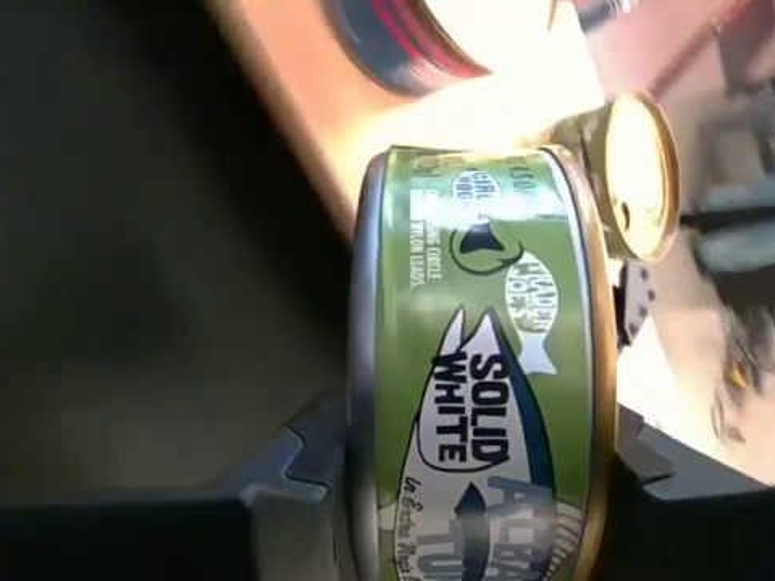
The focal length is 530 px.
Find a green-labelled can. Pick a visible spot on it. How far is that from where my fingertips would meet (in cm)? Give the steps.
Where the fingertips would meet: at (459, 383), depth ≈ 10.9 cm
Green-labelled can: at (475, 323), depth ≈ 6.6 cm
Ahead = object depth - fingertip depth = 6.6 - 10.9 = -4.3 cm
Right of the fingertips ≈ -0.2 cm
Down from the fingertips ≈ -1.5 cm
Distance = √(ahead² + right² + down²) = √((-4.3)² + (-0.2)² + (-1.5)²) = 4.6 cm
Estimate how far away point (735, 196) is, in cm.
289.5
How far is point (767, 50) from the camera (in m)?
3.295
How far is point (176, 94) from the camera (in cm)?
19.0
